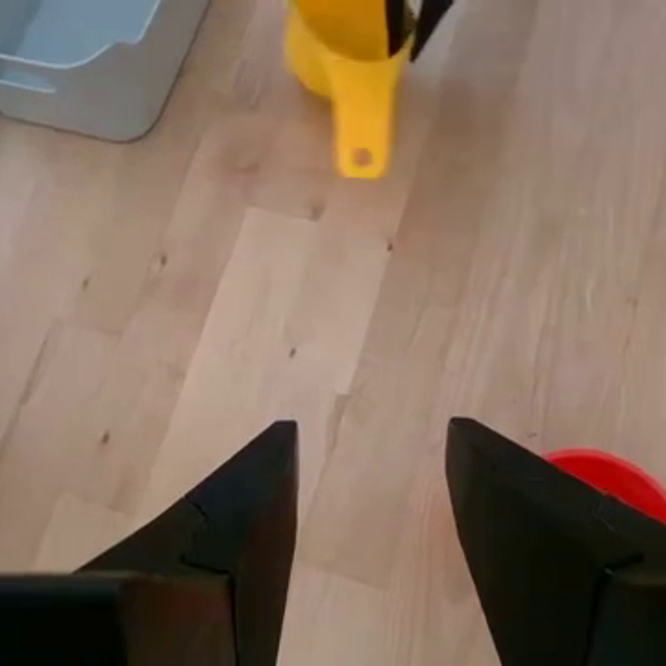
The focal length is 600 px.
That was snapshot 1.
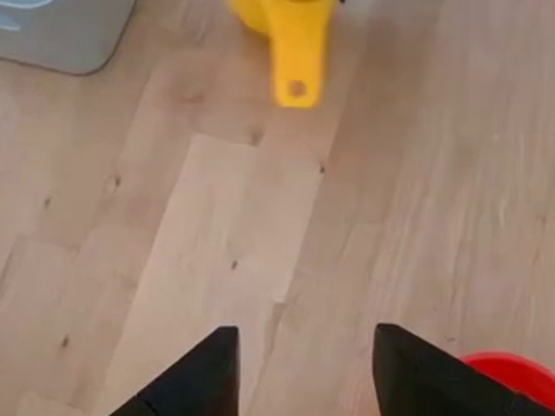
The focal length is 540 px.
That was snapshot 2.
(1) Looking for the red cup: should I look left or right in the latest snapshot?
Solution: right
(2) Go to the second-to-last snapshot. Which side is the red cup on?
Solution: right
